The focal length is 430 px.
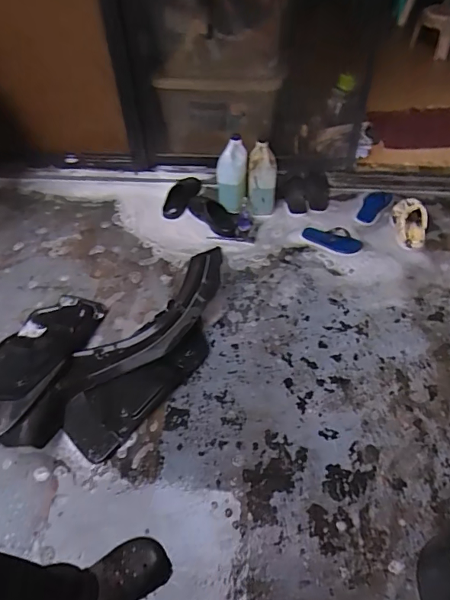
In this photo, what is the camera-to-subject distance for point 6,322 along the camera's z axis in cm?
155.6

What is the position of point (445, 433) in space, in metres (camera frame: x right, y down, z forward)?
(0.620, 0.377, 1.208)

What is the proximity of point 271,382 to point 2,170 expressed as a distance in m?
1.869

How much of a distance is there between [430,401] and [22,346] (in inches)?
52.62

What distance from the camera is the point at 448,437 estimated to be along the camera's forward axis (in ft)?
3.937

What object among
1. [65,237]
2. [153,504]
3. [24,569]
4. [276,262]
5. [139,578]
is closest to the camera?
[24,569]

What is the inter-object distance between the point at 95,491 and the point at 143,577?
0.859ft

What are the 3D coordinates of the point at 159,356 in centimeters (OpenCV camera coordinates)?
(-21.5, 18.8, 141.7)

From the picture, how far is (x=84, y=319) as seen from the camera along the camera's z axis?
1.537m

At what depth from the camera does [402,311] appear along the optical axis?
148.6 cm

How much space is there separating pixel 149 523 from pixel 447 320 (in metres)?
1.130

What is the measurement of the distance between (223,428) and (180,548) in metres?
0.330

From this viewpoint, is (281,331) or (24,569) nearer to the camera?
(24,569)

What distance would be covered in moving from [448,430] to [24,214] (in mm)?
1992

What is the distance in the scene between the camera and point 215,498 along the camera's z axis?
44.28 inches

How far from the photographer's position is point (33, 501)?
114.5 centimetres

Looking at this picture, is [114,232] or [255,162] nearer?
[255,162]

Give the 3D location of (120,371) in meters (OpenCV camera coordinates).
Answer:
(-0.342, 0.233, 1.399)

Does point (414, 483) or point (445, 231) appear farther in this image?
point (445, 231)

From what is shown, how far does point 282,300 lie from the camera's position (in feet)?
5.147

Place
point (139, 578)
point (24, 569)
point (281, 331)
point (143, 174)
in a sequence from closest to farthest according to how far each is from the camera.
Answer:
point (24, 569) → point (139, 578) → point (281, 331) → point (143, 174)

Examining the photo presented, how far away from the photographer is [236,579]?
1.008 meters

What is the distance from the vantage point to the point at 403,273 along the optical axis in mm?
1584
